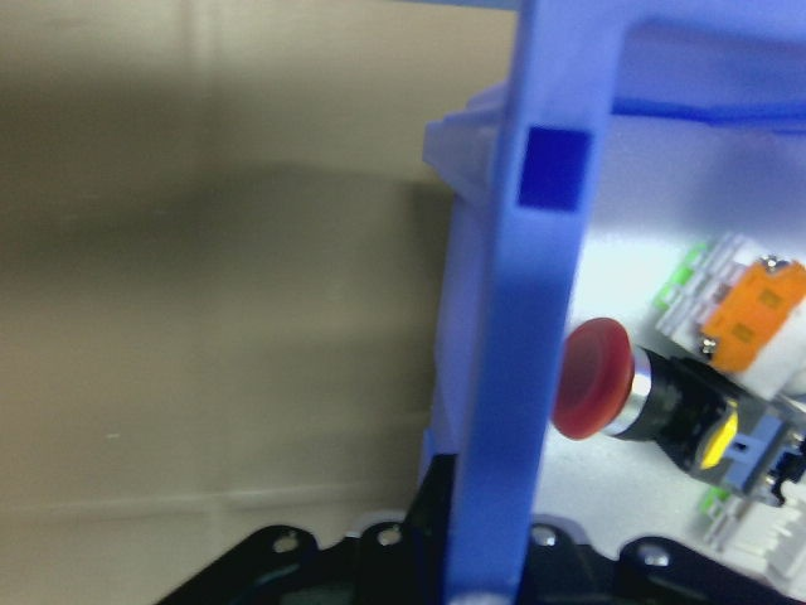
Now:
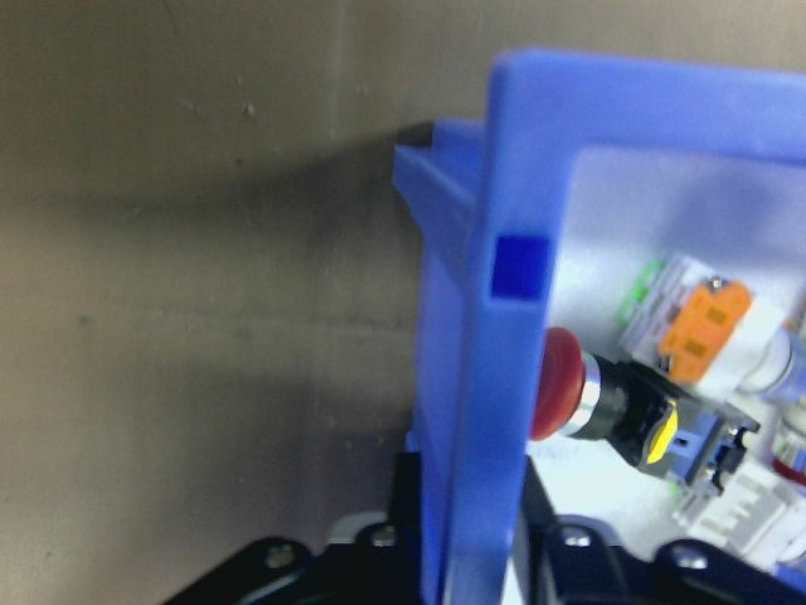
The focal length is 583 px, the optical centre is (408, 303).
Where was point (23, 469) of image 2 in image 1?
hidden
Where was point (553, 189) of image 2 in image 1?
moved
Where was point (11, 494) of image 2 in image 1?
hidden
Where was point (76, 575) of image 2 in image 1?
out of view
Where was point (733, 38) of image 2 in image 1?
out of view
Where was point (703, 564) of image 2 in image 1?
on the gripper
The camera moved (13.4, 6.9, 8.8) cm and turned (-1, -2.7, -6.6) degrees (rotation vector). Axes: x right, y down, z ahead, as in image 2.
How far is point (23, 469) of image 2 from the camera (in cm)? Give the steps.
Match in image 1: hidden, so can't triangulate
Depth ~ 21.8 cm
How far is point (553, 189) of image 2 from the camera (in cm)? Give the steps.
Match in image 1: it moved, so can't triangulate
Depth ~ 9.4 cm
